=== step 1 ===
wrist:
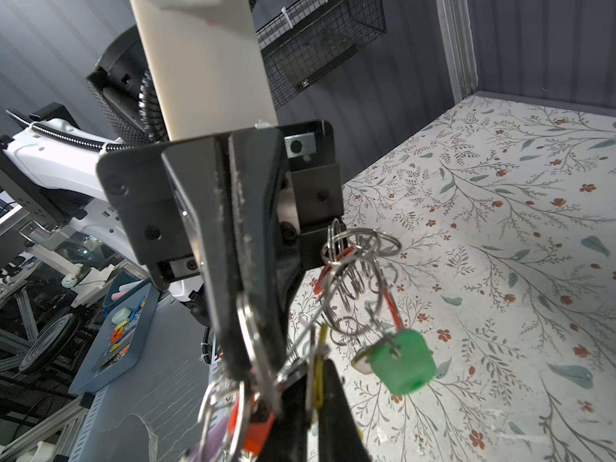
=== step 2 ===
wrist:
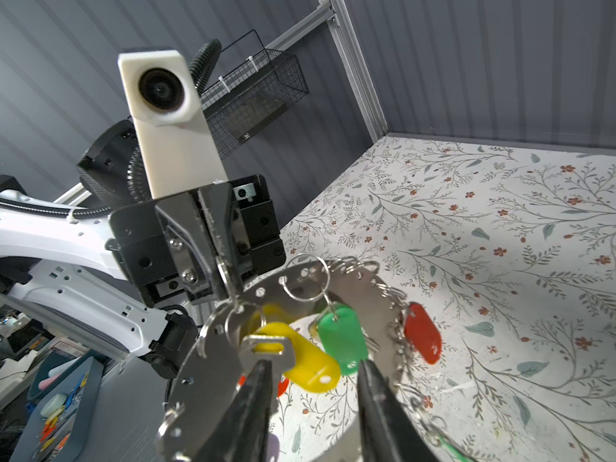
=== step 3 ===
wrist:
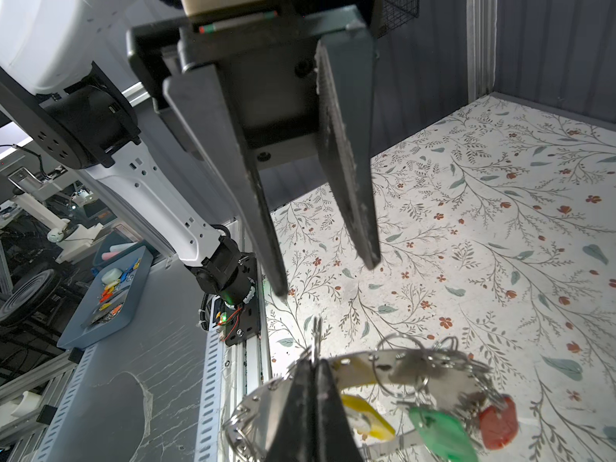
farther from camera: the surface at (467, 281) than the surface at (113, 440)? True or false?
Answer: false
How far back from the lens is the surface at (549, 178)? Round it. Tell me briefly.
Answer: Maybe 44 centimetres.
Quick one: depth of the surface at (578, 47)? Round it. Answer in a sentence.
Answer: I'd say 48 centimetres.
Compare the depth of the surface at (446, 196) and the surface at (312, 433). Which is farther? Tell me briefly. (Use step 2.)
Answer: The surface at (446, 196), I'd say.
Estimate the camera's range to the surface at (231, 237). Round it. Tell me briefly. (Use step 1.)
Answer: Somewhere near 7 centimetres.
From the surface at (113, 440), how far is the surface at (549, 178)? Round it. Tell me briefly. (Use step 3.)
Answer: Roughly 87 centimetres in a straight line.
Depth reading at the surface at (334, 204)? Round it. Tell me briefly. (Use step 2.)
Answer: Roughly 73 centimetres from the viewpoint.
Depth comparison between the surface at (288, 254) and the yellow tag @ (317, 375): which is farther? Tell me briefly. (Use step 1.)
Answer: The surface at (288, 254), I'd say.
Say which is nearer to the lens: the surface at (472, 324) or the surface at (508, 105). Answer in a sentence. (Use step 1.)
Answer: That's the surface at (472, 324).
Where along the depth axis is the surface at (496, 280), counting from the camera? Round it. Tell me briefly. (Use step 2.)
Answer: Estimated at 37 centimetres.
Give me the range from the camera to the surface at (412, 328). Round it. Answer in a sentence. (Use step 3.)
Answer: I'd estimate 37 centimetres.
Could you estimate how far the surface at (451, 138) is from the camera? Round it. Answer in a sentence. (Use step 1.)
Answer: Its depth is about 60 centimetres.
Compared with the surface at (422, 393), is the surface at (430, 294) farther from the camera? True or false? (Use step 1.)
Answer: true
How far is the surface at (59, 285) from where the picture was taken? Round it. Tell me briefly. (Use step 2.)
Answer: Depth: 38 centimetres.
